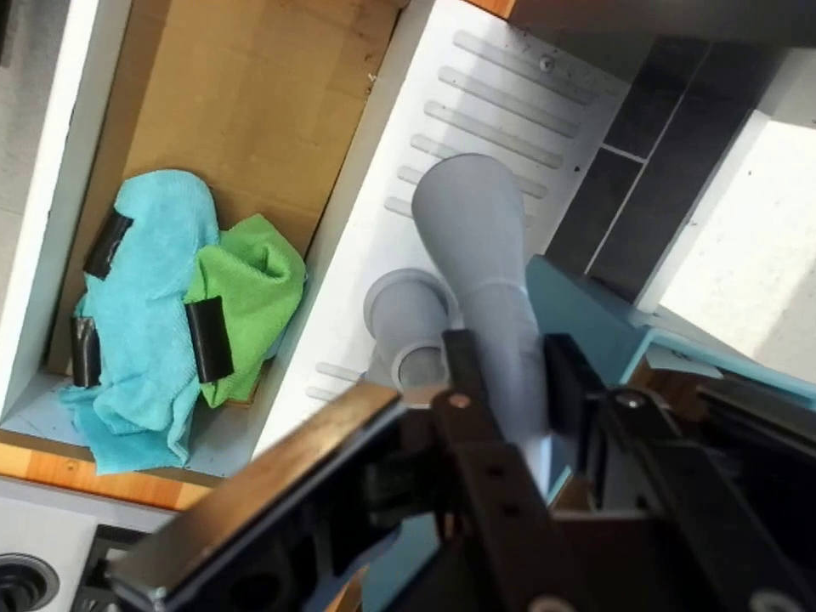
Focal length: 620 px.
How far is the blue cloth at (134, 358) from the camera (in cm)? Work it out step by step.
Actual size ≈ 19.1 cm
Edge pixels: (115, 473), (166, 170)
Apparent size = √((166 - 115)² + (473 - 170)²) = 307 px
Depth = focal length · actual size / apparent size = 620 · 19.1 / 307 = 38.6 cm
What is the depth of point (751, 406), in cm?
11.8
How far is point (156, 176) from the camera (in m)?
0.40
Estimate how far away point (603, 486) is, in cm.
11.2
